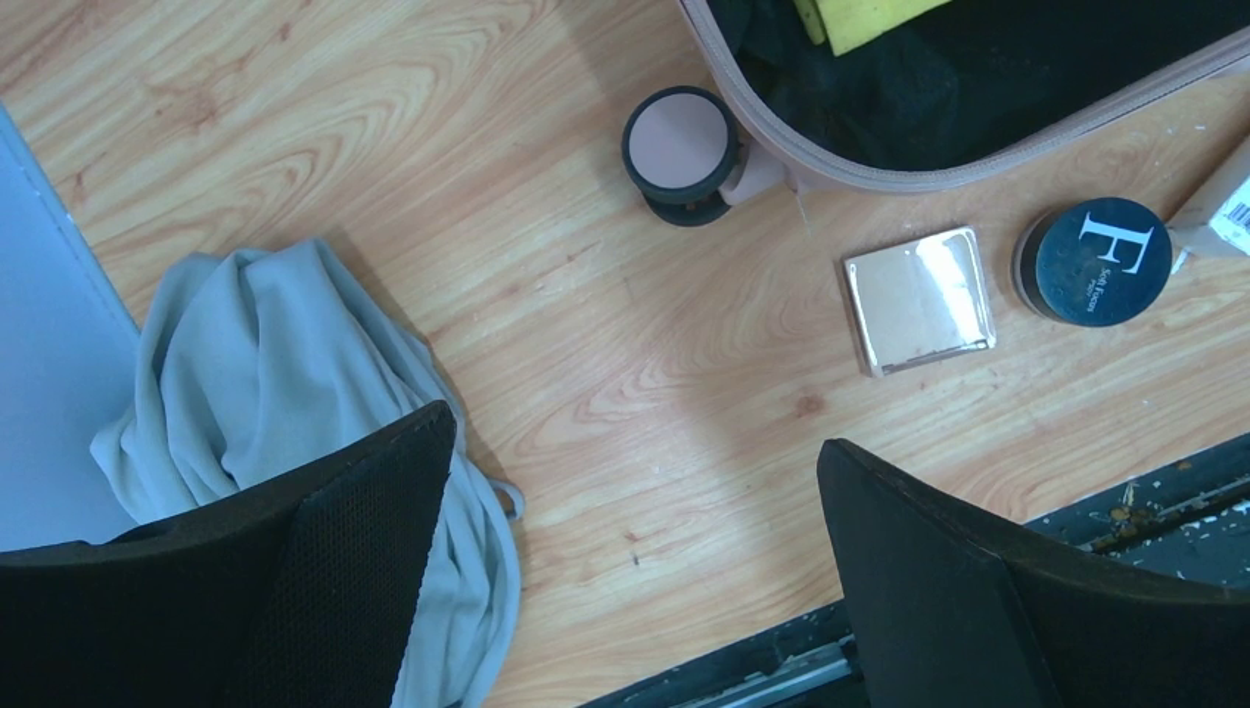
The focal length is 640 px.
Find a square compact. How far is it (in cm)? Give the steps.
Location: (922, 300)
Edges: (851, 319), (986, 284)
Span in pixels = sqrt((986 - 851)^2 + (319 - 284)^2) = 139 px
Real span ≈ 7.0 cm
Depth = focal length * real span / span in pixels = 640 * 7.0 / 139 = 32.2 cm
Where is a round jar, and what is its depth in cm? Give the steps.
Location: (1094, 263)
Edges: (1092, 201), (1092, 326)
Span in pixels = 326 - 201 = 125 px
Real span ≈ 6.1 cm
Depth = focal length * real span / span in pixels = 640 * 6.1 / 125 = 31.2 cm
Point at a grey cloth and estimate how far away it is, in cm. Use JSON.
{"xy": [266, 369], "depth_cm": 31.8}
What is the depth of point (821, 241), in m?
0.345
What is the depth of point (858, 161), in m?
0.249
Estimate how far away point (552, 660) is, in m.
0.400
